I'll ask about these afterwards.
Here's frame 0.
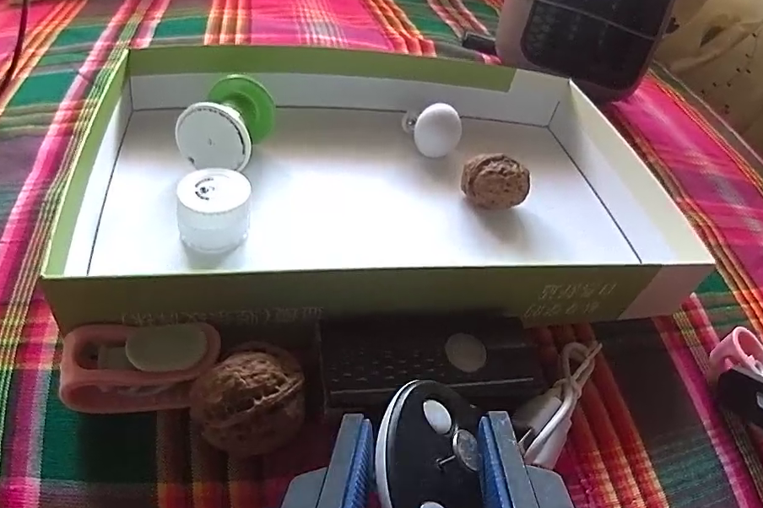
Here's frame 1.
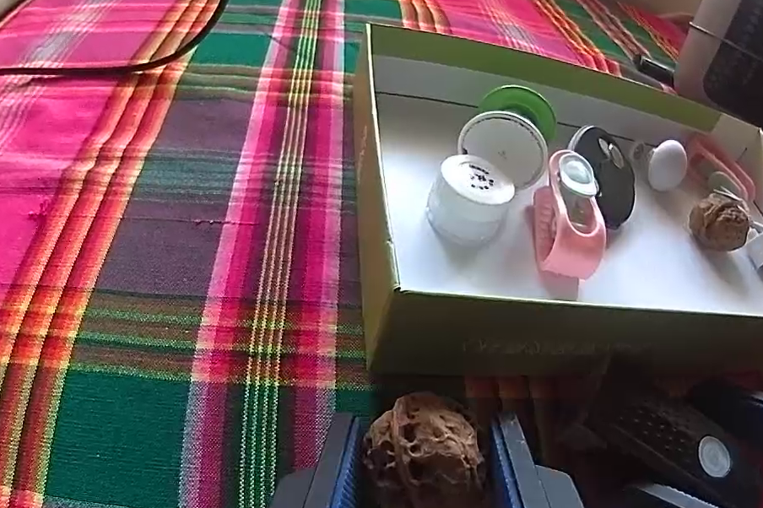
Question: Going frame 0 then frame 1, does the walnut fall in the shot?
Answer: Yes

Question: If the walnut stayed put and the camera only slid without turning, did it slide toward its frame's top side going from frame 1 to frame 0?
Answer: No

